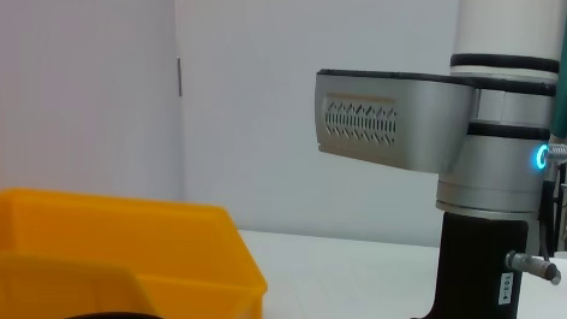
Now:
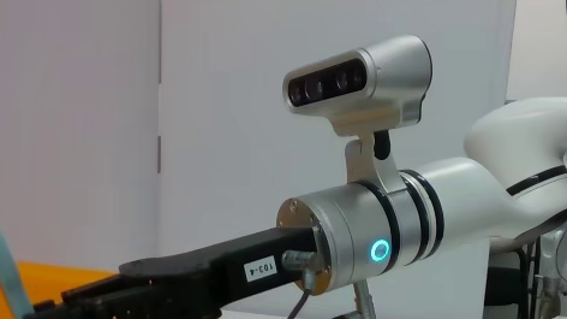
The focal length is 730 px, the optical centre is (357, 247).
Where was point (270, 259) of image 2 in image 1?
moved
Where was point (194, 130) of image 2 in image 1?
[212, 51]
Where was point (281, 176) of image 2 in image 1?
[302, 95]
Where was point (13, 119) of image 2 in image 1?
[35, 49]
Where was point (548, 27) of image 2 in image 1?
out of view
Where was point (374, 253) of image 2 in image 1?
moved
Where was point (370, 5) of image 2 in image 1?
out of view
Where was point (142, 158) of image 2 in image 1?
[163, 82]
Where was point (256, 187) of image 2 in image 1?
[277, 107]
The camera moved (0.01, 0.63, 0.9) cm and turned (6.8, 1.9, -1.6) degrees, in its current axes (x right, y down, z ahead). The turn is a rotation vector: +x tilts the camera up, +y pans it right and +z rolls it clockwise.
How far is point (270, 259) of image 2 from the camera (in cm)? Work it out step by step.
Match in image 1: it moved, so can't triangulate
Depth ≈ 38.2 cm
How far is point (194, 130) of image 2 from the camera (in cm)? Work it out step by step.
Match in image 1: (212, 51)
Lens distortion: small
With the camera's turn undone = (212, 51) rotated by (-6.8, -1.9, 1.6) degrees = (195, 136)
Disparity in y = 136 - 130 = 6 px, too small to triangulate
Depth ≈ 86.1 cm
